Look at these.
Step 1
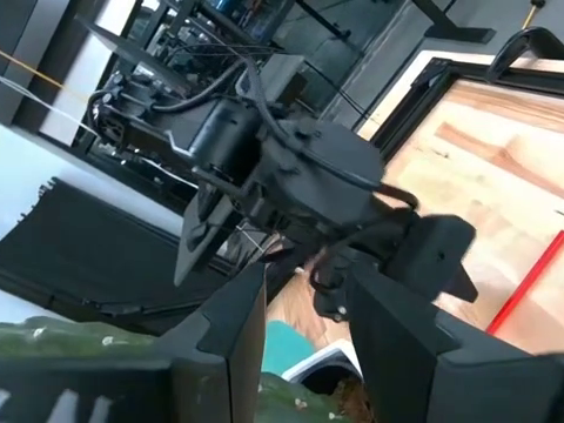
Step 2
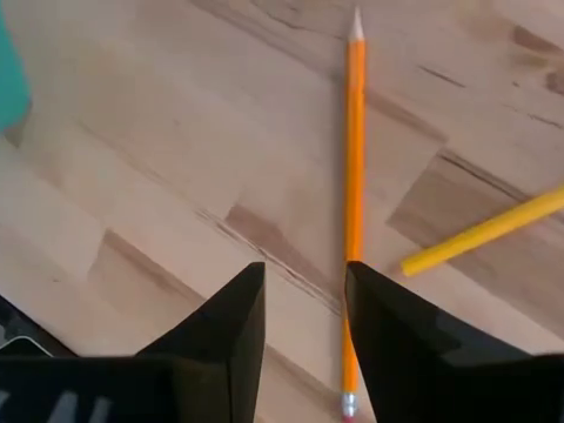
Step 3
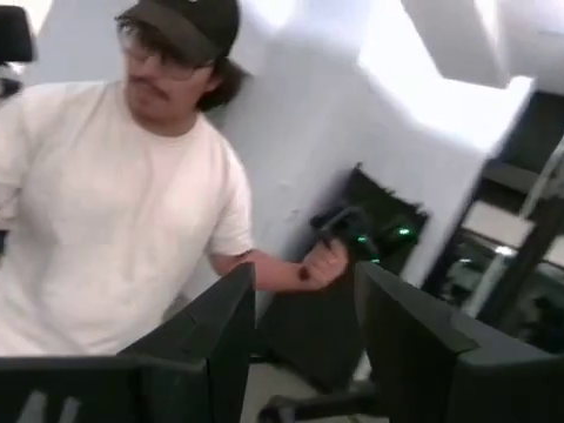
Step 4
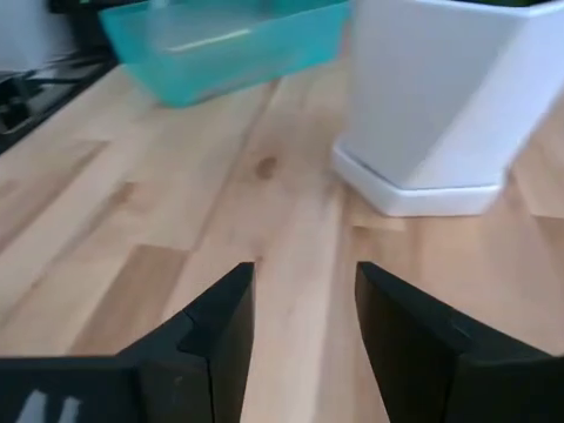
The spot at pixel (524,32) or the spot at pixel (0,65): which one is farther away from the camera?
spot at pixel (0,65)
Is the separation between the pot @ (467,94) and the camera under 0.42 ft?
No
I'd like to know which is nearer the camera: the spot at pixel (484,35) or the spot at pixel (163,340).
spot at pixel (163,340)
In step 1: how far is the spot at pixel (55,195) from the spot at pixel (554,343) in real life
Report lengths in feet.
12.5
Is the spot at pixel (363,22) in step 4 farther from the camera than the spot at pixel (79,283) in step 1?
No
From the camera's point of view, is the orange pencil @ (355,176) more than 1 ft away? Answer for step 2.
No
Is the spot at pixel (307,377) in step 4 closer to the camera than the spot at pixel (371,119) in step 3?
Yes
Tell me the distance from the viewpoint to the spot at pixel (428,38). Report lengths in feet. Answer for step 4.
0.6
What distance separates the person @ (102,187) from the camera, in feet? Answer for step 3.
2.0
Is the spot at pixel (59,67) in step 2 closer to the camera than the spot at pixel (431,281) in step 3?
Yes
